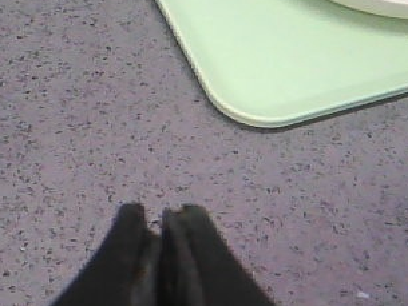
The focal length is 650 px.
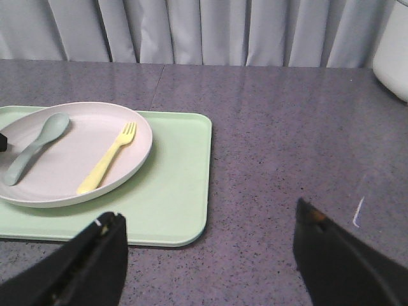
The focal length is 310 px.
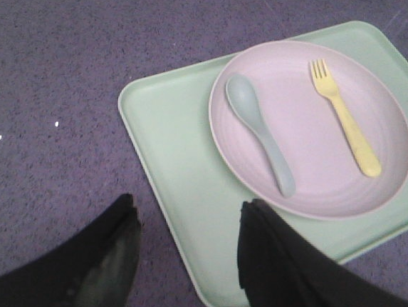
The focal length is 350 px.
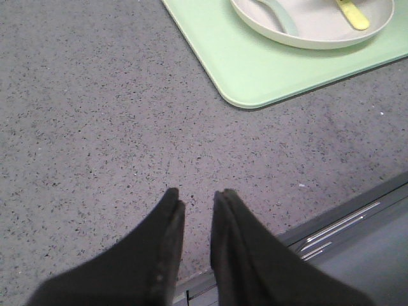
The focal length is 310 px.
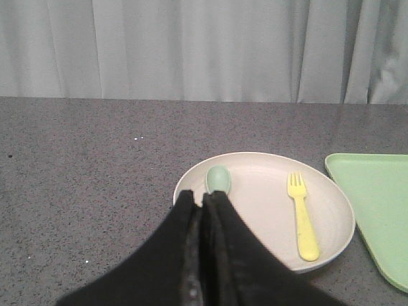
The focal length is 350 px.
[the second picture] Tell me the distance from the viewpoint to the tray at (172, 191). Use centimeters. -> 40.0 cm.
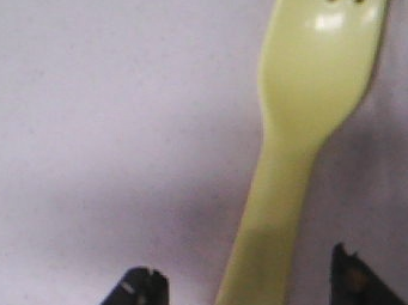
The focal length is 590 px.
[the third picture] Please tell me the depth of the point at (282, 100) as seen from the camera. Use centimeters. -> 41.7 cm.
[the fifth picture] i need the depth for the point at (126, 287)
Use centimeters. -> 6.5 cm.
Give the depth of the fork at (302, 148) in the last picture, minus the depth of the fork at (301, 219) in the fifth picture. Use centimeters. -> -30.8 cm.
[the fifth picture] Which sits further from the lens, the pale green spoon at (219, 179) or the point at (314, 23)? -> The point at (314, 23).
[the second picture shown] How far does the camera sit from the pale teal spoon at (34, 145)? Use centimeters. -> 45.6 cm.
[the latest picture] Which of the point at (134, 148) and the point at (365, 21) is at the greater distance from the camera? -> The point at (134, 148).
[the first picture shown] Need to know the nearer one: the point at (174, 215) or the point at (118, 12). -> The point at (174, 215).
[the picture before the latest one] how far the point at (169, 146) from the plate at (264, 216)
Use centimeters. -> 23.0 cm.
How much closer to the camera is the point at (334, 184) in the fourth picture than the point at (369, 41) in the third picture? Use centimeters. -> 18.5 cm.
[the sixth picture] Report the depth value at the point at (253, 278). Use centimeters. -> 14.1 cm.
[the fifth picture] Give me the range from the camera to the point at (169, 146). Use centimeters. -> 62.1 cm.
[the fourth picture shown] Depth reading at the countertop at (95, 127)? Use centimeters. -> 33.0 cm.
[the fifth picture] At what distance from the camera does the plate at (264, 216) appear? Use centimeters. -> 46.6 cm.
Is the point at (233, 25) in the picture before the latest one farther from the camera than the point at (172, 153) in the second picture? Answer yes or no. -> Yes.
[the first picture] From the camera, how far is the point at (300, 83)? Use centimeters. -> 38.3 cm.
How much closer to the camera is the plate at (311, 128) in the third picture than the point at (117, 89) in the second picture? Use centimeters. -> 22.8 cm.
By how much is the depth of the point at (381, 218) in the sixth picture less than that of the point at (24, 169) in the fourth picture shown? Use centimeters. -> 15.9 cm.
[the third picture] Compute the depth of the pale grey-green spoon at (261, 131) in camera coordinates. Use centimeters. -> 37.5 cm.
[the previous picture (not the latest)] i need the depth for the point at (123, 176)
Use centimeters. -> 54.2 cm.
